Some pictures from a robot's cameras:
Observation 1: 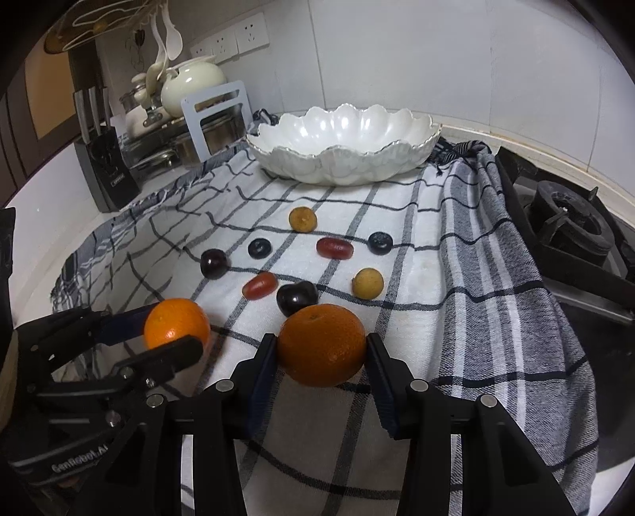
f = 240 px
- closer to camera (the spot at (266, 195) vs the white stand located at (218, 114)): The spot at (266, 195).
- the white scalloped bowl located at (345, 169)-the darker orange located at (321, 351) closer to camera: The darker orange.
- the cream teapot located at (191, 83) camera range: 33.9cm.
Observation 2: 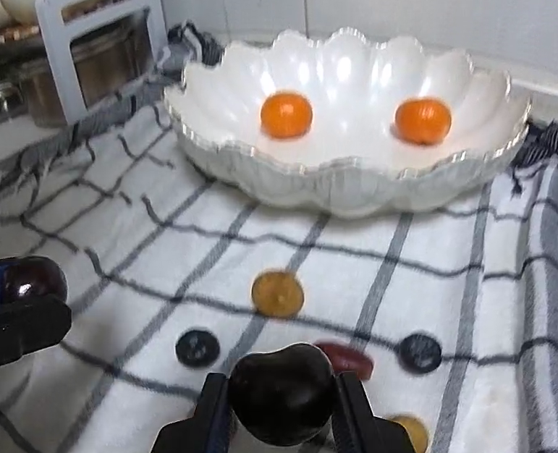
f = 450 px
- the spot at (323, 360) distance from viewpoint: 11.7cm.
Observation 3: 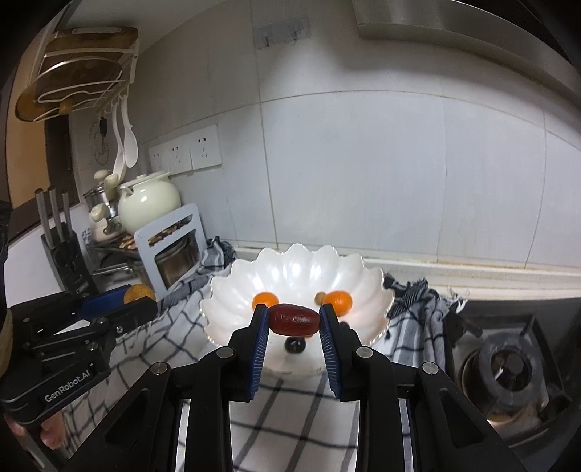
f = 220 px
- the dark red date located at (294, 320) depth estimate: 11.6cm.
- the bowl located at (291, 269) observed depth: 43.2cm.
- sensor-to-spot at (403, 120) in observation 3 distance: 29.2cm.
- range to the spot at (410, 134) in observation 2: 35.2cm.
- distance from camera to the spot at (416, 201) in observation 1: 24.2cm.
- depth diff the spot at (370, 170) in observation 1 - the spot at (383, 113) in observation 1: -13.1cm.
